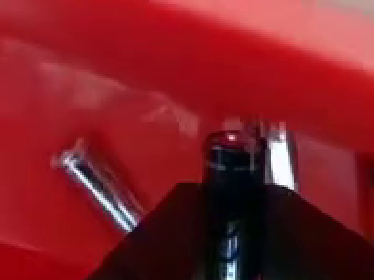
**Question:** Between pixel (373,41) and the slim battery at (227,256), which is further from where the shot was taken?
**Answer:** pixel (373,41)

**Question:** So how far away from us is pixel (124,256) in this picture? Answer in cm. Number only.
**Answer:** 7.7

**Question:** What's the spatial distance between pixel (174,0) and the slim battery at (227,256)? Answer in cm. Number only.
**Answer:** 5.4

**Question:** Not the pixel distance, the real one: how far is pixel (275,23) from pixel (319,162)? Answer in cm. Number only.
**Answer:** 3.4

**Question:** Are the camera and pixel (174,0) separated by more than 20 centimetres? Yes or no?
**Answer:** no

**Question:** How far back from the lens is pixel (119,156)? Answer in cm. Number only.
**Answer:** 14.2

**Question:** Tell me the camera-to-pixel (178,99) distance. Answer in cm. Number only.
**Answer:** 13.4

